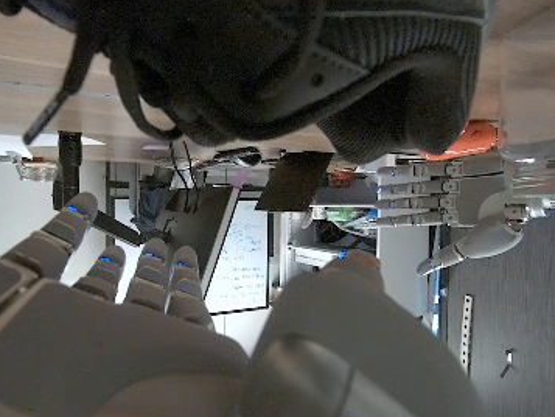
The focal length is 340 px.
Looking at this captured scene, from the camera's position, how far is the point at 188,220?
1.034 metres

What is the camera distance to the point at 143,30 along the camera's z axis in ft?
0.260

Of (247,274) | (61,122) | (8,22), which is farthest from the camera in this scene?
(247,274)

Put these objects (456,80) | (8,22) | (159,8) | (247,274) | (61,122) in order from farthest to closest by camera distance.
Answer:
(247,274) → (61,122) → (8,22) → (456,80) → (159,8)

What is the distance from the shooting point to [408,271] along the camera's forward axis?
7.500 feet

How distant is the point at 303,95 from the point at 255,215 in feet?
8.116

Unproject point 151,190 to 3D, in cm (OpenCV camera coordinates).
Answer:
(-62.6, -8.2, 161.6)

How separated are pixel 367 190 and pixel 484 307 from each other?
0.878m

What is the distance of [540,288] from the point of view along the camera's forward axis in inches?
76.19

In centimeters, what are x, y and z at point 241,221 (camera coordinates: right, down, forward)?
(-27.6, 9.1, 250.4)

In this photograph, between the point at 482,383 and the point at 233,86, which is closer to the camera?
the point at 233,86

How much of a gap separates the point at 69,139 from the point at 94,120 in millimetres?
156

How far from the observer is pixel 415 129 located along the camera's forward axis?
0.498 feet

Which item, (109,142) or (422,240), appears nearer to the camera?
(109,142)

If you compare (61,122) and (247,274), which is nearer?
(61,122)

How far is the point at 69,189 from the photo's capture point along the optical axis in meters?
0.658

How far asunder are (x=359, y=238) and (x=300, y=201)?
1.572 meters

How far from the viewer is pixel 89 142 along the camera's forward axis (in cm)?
91.6

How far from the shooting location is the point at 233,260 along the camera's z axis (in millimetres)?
2488

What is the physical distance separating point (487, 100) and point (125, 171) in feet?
5.517

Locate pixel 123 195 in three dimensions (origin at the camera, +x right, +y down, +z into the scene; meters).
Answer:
(-0.882, -0.071, 1.837)

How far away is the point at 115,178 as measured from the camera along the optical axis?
1836 millimetres
